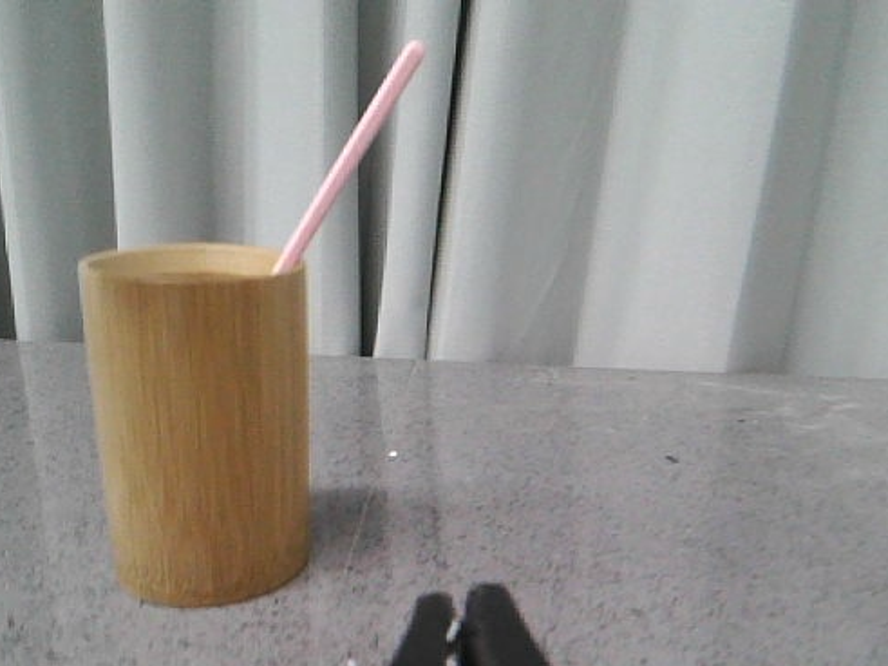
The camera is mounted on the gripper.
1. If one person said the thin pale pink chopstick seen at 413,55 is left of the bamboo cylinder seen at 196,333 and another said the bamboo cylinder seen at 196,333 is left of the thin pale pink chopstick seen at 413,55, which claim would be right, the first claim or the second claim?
The second claim.
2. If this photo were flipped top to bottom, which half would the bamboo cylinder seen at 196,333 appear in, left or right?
Left.
